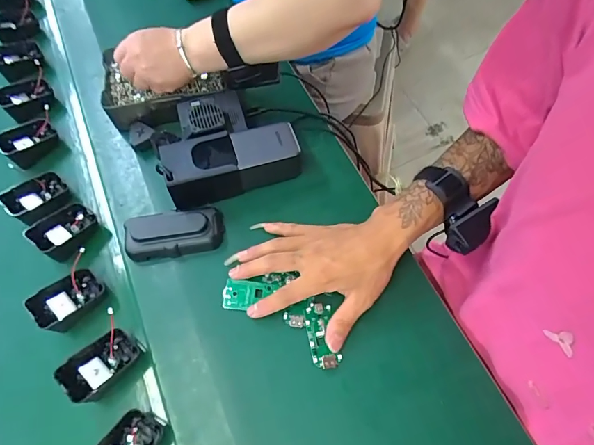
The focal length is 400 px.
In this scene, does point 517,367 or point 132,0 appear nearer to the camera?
point 517,367

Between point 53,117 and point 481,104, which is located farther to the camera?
point 53,117

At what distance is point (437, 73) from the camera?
1.576 meters

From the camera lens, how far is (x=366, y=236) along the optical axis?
407 mm

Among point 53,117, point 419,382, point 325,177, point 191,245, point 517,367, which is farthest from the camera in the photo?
point 53,117

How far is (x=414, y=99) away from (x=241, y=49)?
116.3 centimetres

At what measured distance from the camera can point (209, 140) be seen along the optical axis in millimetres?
458

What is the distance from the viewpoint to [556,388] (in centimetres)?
31.5

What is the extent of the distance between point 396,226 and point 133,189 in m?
0.327

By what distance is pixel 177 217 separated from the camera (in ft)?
1.469

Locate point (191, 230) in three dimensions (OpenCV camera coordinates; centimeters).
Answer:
(-11.6, 0.9, 44.0)

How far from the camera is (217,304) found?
0.426m

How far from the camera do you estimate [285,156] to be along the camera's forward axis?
457mm

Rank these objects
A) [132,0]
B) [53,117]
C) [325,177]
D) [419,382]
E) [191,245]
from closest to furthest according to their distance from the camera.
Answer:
[419,382], [191,245], [325,177], [53,117], [132,0]

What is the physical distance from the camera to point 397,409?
15.67 inches

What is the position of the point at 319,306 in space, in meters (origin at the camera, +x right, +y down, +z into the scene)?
(0.024, 0.089, 0.419)

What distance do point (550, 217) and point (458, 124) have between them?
1.282 m

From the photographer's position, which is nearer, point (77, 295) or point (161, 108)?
point (77, 295)

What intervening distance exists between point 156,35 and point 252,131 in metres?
0.161

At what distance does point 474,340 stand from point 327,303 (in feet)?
0.499

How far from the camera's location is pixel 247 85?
53.3 cm

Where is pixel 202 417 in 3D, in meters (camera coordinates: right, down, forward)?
(-0.089, 0.184, 0.376)

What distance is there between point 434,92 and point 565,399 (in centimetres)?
139.0
